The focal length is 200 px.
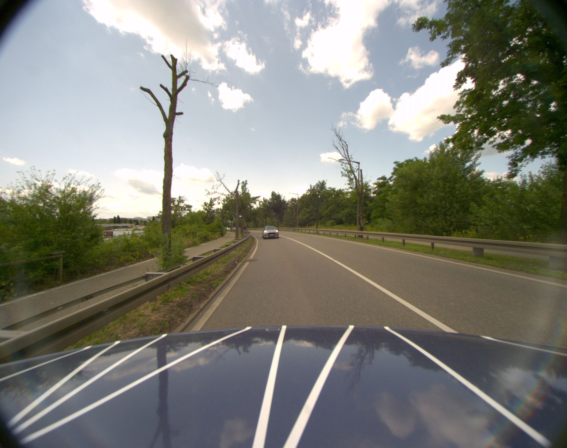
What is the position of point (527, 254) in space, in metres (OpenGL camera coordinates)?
(13.00, -1.54, -10.67)

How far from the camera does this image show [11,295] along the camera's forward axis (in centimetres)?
438

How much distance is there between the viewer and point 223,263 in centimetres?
817

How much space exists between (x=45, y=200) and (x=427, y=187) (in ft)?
66.1

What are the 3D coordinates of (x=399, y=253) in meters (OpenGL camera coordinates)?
(6.75, -1.59, -11.66)

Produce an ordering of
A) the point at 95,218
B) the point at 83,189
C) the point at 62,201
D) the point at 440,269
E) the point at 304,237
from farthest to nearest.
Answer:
1. the point at 304,237
2. the point at 440,269
3. the point at 95,218
4. the point at 83,189
5. the point at 62,201

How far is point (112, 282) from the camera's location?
5726 mm

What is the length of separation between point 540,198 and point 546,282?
346 inches

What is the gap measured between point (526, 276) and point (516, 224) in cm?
713

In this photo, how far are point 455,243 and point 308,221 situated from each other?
4571cm

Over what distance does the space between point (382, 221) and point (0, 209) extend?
113 ft

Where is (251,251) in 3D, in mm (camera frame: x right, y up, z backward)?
(-2186, -1630, -13069)

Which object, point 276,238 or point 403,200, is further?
point 276,238

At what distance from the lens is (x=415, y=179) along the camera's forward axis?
16.0 metres

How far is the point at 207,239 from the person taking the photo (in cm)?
1891

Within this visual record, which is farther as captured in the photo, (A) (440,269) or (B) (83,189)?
(A) (440,269)

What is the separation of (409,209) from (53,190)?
20.4 meters

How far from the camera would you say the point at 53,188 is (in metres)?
5.29

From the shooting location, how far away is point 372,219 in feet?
123

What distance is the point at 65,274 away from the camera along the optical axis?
540 cm

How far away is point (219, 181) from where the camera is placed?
17.2m

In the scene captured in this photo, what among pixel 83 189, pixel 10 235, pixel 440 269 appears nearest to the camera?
pixel 10 235

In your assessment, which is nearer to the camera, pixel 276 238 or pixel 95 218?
pixel 95 218
